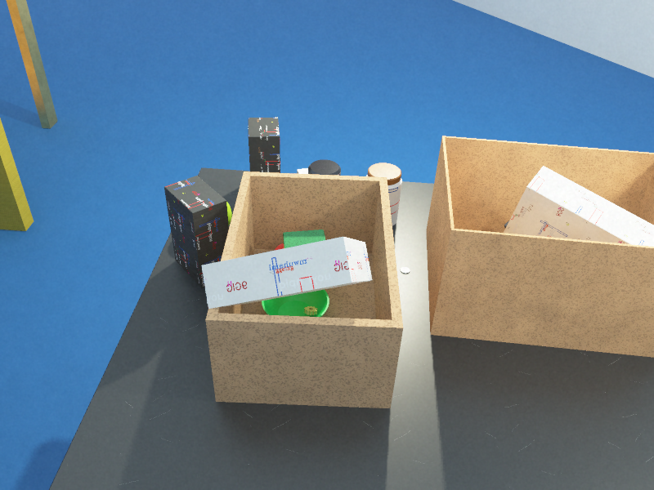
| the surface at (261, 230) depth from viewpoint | 115.2 centimeters |
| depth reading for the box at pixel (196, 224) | 100.3 centimeters |
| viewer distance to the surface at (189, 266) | 109.6 centimeters |
